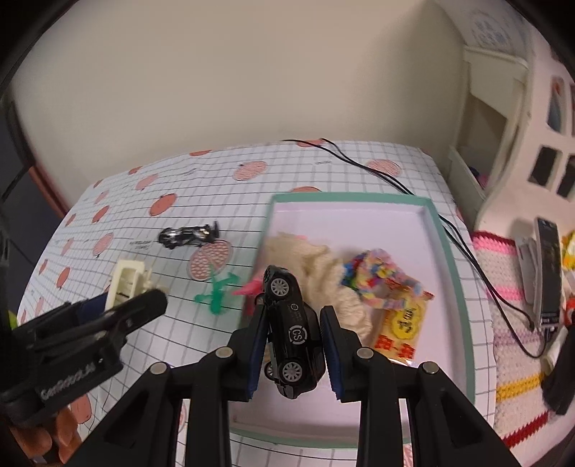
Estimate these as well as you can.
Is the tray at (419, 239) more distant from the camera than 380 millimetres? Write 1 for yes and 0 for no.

0

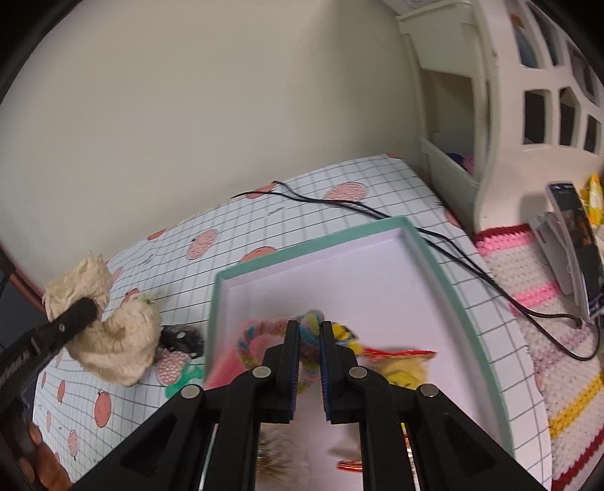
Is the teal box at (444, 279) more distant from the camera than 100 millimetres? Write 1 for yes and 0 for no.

1

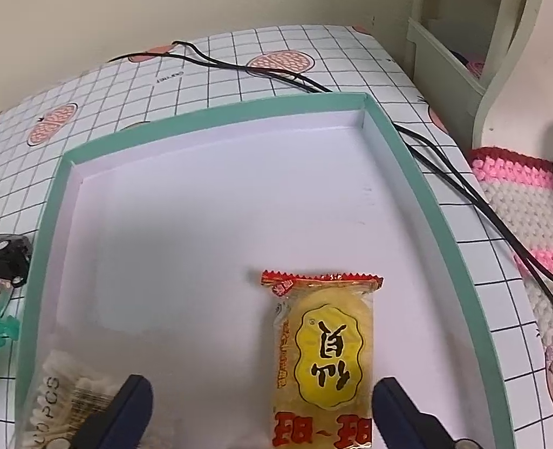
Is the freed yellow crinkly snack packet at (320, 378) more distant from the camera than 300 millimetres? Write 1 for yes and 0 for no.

0

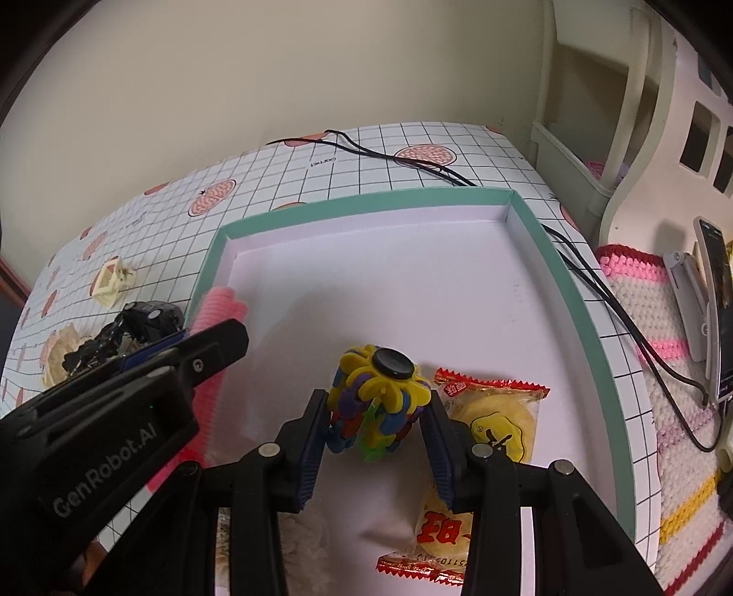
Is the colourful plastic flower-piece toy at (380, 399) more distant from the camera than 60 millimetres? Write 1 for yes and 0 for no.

1

